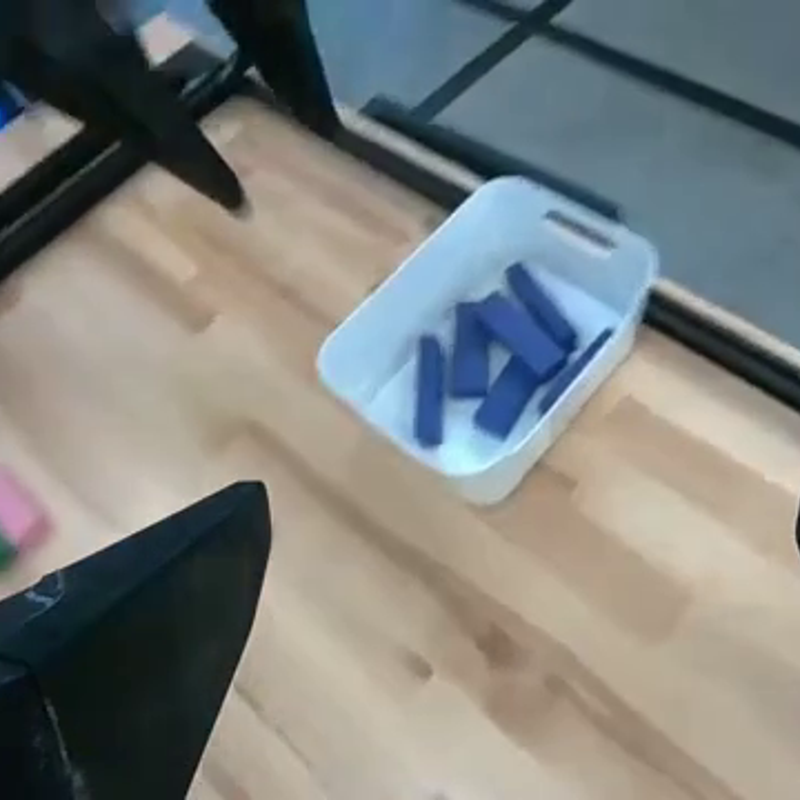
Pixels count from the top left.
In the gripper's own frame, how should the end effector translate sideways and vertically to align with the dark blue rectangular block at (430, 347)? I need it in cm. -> 4.8 cm left / 9.2 cm down
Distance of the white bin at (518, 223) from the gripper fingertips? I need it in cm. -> 42.9 cm
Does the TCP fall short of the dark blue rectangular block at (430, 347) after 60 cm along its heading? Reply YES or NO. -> NO
